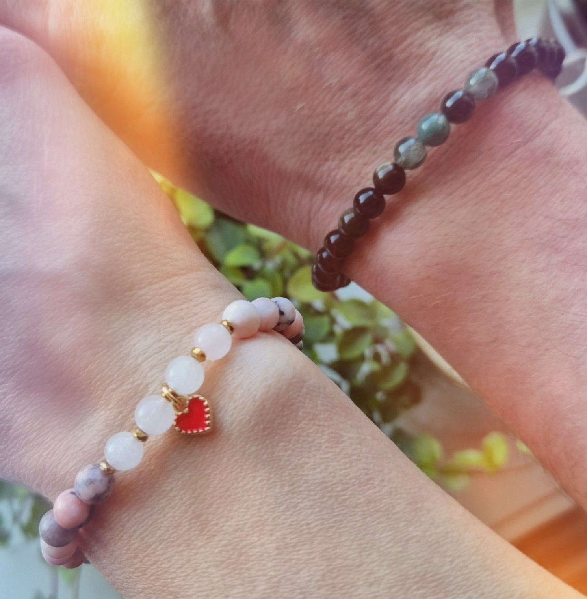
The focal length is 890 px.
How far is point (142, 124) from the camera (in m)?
0.223
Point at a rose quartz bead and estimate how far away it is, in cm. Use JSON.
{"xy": [71, 509], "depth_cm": 17.3}
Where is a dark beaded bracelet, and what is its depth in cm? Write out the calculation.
Pixel: (423, 140)
Endpoints: (312, 280), (537, 37)
Size in pixels = √((537 − 312)² + (280 − 37)²) = 331 px
Actual size ≈ 7.3 cm
Distance from the camera = focal length × actual size ÷ size in pixels = 890 × 7.3 ÷ 331 = 19.6 cm
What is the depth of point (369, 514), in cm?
17.2
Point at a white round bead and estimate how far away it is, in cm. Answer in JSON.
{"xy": [154, 415], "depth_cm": 17.5}
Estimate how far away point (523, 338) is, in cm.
19.0
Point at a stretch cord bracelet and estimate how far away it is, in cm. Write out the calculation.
Pixel: (161, 420)
Endpoints: (41, 552), (274, 297)
Size in pixels = √((274 − 41)² + (552 − 297)²) = 345 px
Actual size ≈ 6.8 cm
Distance from the camera = focal length × actual size ÷ size in pixels = 890 × 6.8 ÷ 345 = 17.5 cm
